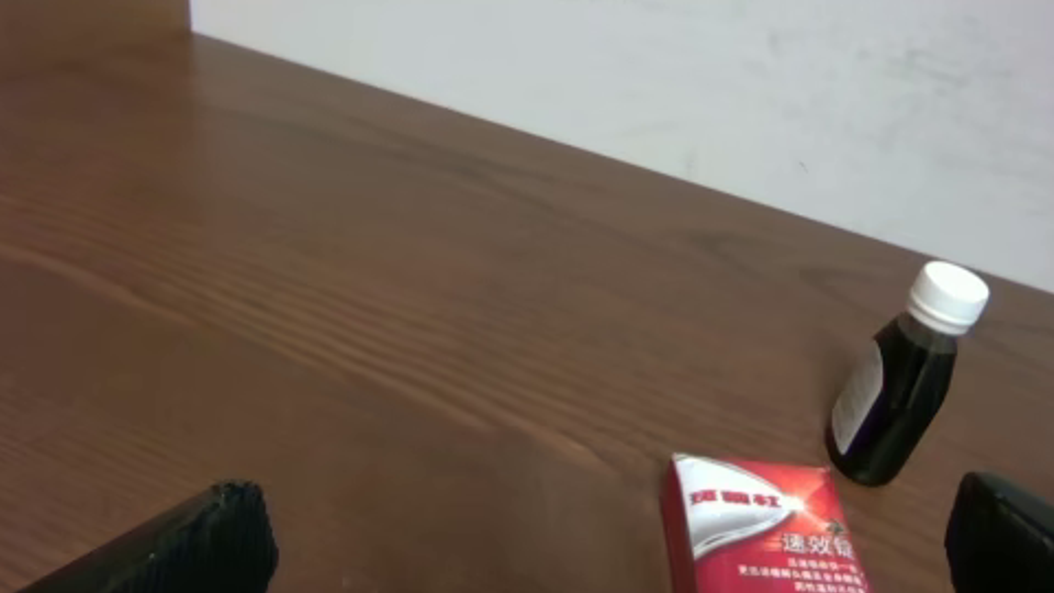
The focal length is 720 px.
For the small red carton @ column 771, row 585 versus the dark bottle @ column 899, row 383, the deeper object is the dark bottle.
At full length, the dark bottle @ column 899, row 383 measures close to 115mm.
